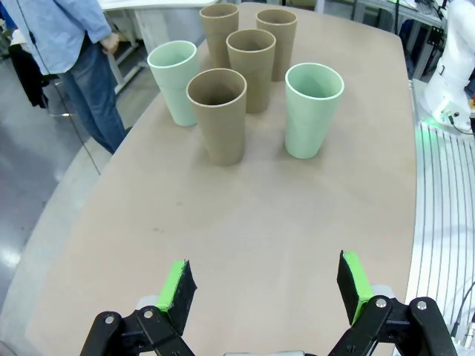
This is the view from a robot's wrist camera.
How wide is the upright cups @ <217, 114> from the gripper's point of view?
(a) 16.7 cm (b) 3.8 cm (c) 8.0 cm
(c) 8.0 cm
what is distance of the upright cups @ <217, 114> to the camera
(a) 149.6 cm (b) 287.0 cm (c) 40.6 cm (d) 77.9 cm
(c) 40.6 cm
